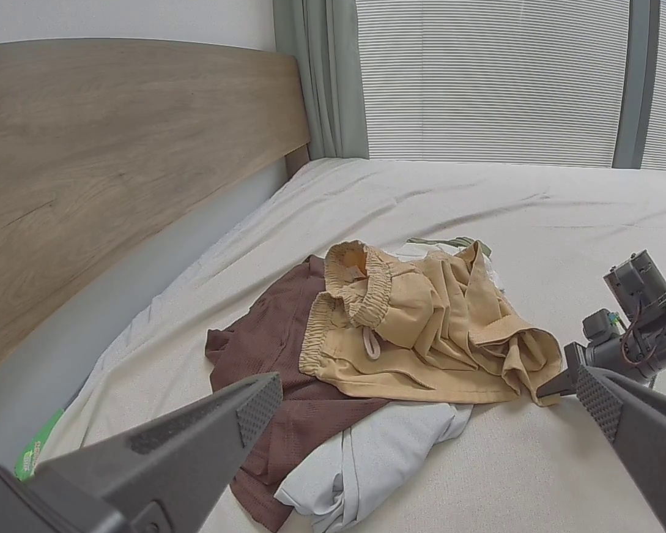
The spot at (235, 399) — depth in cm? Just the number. 8.7
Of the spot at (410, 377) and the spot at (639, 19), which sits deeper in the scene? spot at (639, 19)
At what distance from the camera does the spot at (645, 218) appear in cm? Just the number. 61.9
